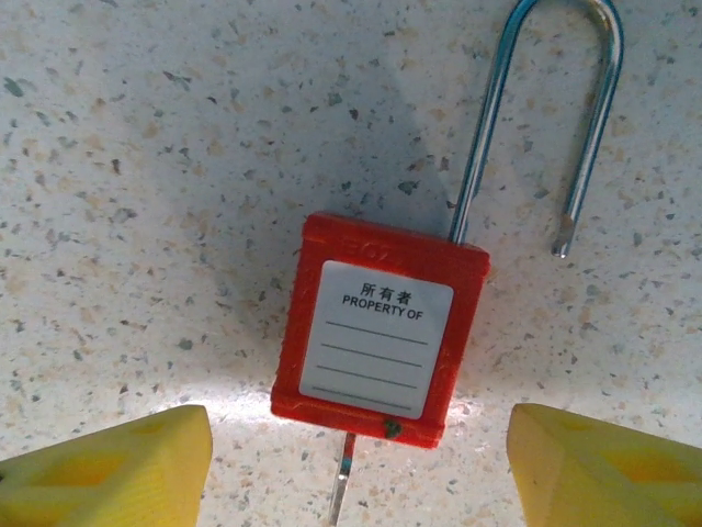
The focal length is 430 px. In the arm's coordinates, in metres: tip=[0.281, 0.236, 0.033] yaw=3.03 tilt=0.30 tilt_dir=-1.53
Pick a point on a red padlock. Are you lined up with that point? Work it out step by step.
Red padlock: pixel (380, 331)
Going straight down, the gripper lands at: (358, 427)
Error right in the picture ≈ 0.005 m
Error up in the picture ≈ 0.022 m
Picture right, in the arm's axes = (cos(yaw), sin(yaw)) = (cos(3.03), sin(3.03)) = (-0.994, 0.111)
Picture up, in the arm's axes = (-sin(yaw), cos(yaw)) = (-0.111, -0.994)
Move = error right · picture right + error up · picture up = 0.005 · (-0.994, 0.111) + 0.022 · (-0.111, -0.994) = (-0.007, -0.021) m
New position = tip + move = (0.281, 0.236) + (-0.007, -0.021) = (0.274, 0.215) m
Length of the move = √((-0.007)² + (-0.021)²) = 0.022 m
Lined up (within 0.02 m)? 0.022 ≥ 0.02, so no
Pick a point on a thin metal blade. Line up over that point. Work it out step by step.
Thin metal blade: pixel (343, 483)
Going straight down, the gripper lands at: (358, 427)
Error right in the picture ≈ -0.005 m
Error up in the picture ≈ -0.029 m
Picture right, in the arm's axes = (cos(yaw), sin(yaw)) = (cos(3.03), sin(3.03)) = (-0.994, 0.111)
Picture up, in the arm's axes = (-sin(yaw), cos(yaw)) = (-0.111, -0.994)
Move = error right · picture right + error up · picture up = -0.005 · (-0.994, 0.111) + (-0.029) · (-0.111, -0.994) = (0.008, 0.028) m
New position = tip + move = (0.281, 0.236) + (0.008, 0.028) = (0.289, 0.264) m
Length of the move = √(0.008² + 0.028²) = 0.029 m
Lined up to begin with (within 0.02 m)? 0.029 ≥ 0.02, so no
